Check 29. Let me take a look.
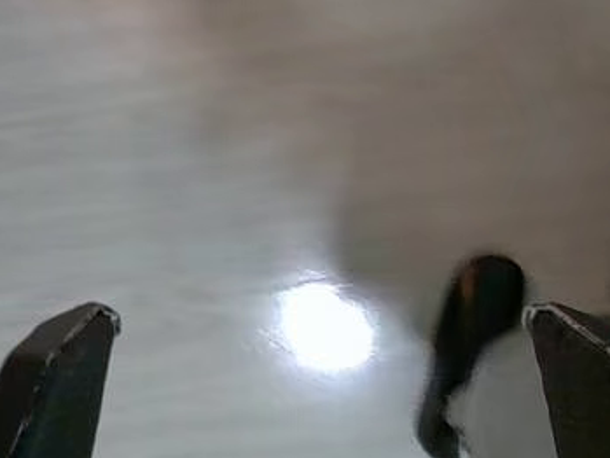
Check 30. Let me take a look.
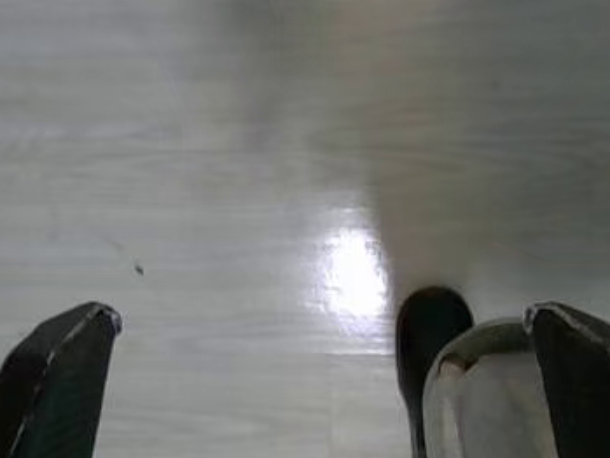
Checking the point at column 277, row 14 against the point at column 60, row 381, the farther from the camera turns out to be the point at column 277, row 14.
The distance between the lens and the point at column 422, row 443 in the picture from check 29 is 63.4 centimetres.
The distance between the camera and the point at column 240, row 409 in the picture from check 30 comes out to 68.5 centimetres.
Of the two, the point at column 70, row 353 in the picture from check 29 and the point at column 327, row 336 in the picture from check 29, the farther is the point at column 327, row 336 in the picture from check 29.
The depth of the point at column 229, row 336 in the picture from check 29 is 63.0 centimetres.
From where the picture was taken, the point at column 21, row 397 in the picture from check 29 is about 7.9 centimetres away.
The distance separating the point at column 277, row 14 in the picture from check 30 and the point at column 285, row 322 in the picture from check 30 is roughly 27.1 centimetres.
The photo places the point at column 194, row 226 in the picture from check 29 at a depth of 62.1 centimetres.
